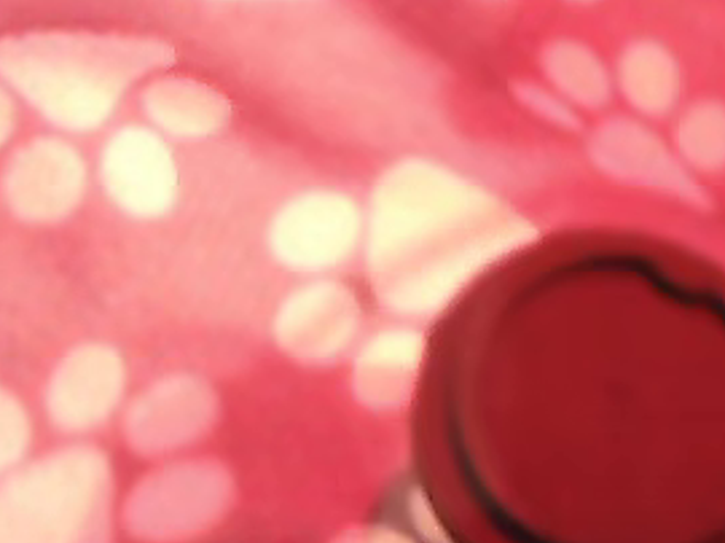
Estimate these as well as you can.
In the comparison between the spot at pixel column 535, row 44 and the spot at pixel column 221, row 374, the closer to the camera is the spot at pixel column 221, row 374.
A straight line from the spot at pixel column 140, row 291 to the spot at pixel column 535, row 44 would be 6 centimetres long.
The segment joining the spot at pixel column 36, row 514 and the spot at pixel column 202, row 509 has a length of 2 centimetres.
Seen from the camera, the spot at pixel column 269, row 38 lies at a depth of 16 centimetres.
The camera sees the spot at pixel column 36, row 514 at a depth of 14 centimetres.
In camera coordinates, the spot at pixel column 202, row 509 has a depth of 14 centimetres.
